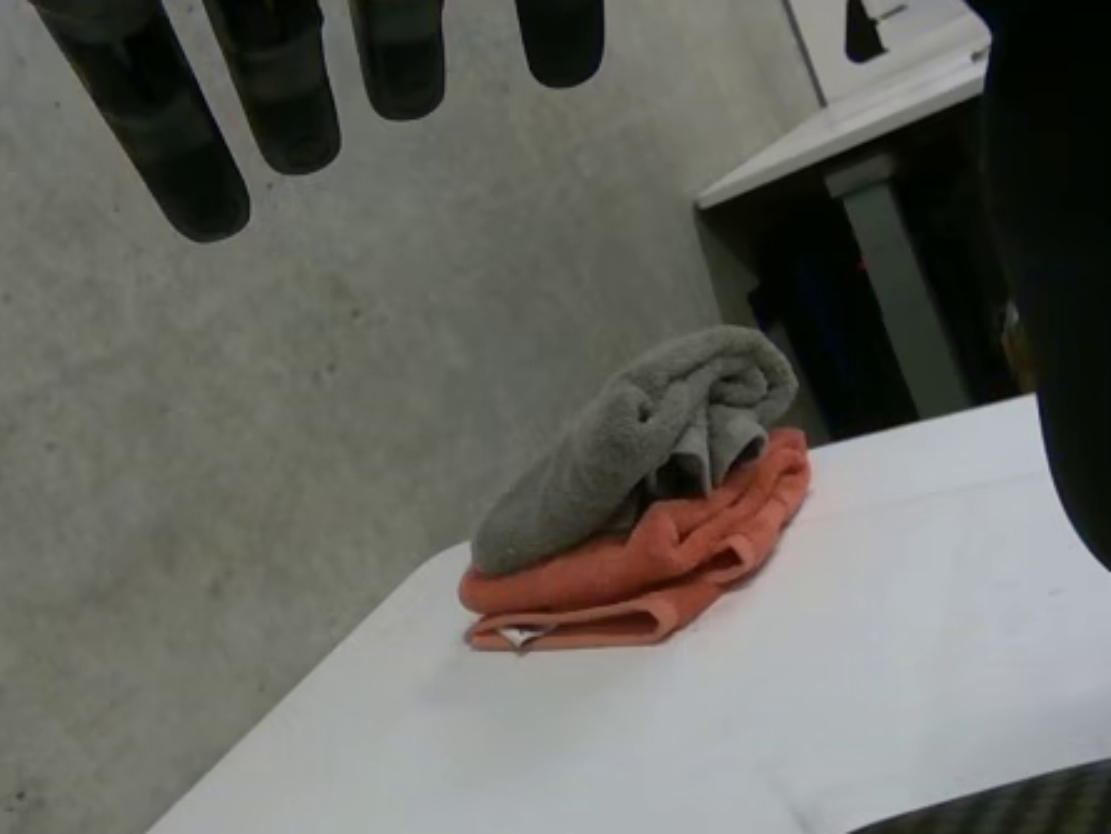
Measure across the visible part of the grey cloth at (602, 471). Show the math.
Actual size ≈ 25.5 cm
Opposite edges: (473, 558), (780, 353)
Size in pixels = √((780 − 473)² + (558 − 353)²) = 369 px
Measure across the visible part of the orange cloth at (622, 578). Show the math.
Actual size ≈ 24.7 cm
Opposite edges: (477, 645), (802, 497)
Size in pixels = √((802 − 477)² + (645 − 497)²) = 357 px
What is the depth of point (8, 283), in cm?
69.3
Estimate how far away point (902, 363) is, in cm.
179.6
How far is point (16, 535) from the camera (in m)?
0.66
